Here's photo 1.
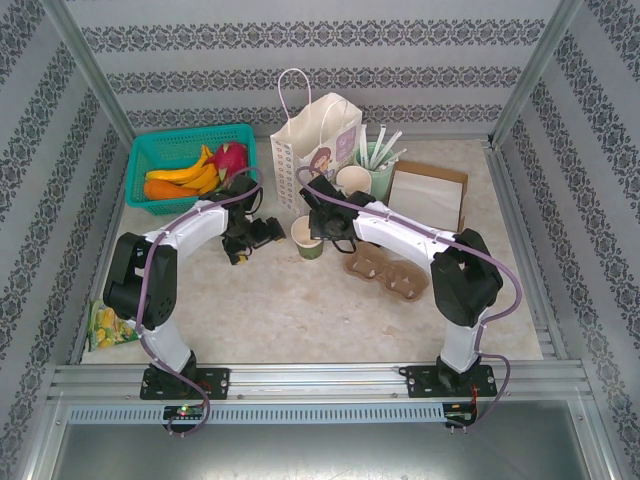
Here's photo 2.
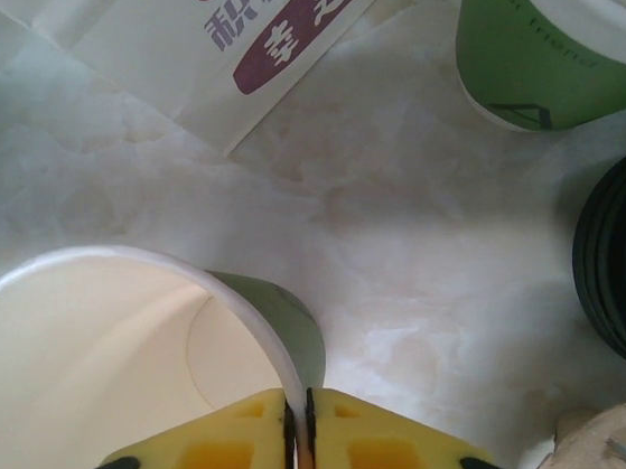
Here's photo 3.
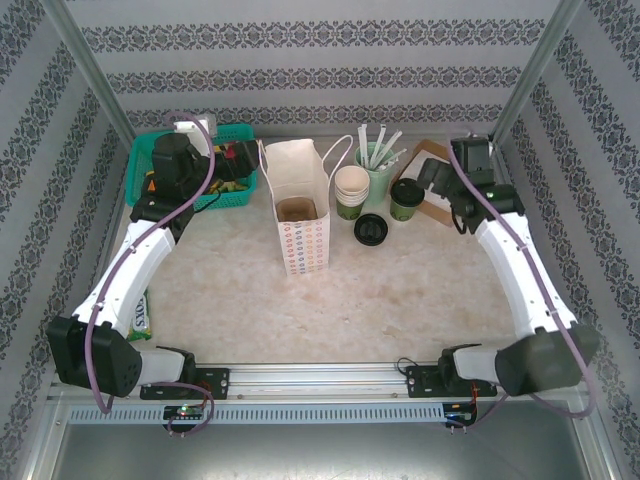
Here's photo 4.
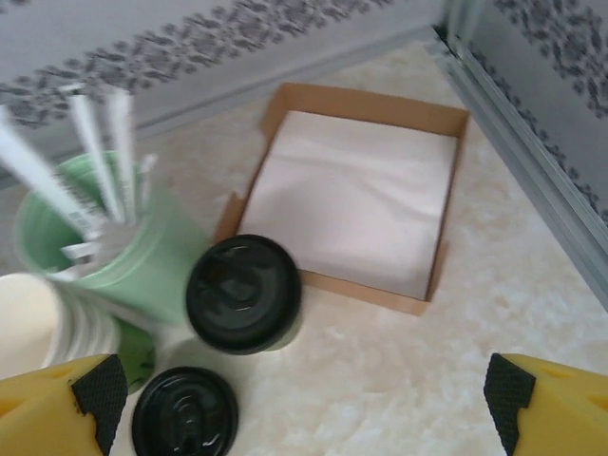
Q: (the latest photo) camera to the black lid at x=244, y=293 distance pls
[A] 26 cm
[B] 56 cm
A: [A] 26 cm
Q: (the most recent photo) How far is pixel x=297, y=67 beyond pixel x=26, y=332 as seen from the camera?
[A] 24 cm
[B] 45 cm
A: [A] 24 cm
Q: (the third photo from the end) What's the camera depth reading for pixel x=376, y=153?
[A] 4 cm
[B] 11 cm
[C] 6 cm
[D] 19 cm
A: [D] 19 cm
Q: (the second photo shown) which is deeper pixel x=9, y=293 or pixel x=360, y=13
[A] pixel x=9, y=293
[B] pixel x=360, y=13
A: [B] pixel x=360, y=13
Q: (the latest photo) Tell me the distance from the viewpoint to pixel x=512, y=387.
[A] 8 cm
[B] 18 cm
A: [A] 8 cm
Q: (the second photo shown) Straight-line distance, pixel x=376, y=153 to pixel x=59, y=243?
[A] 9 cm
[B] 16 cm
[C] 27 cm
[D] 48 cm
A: [B] 16 cm
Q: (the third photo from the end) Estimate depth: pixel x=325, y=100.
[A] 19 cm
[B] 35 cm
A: [A] 19 cm
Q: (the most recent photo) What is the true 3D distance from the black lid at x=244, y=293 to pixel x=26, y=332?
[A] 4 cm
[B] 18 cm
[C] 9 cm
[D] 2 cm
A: [B] 18 cm
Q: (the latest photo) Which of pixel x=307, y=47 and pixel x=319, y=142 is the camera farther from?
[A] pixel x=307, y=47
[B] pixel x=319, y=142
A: [A] pixel x=307, y=47
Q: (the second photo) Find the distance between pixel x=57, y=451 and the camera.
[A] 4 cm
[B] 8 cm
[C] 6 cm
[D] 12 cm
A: [D] 12 cm
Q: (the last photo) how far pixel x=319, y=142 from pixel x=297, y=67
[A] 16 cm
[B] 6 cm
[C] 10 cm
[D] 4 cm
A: [A] 16 cm
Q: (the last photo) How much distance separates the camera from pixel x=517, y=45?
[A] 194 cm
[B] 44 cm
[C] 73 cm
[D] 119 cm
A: [B] 44 cm
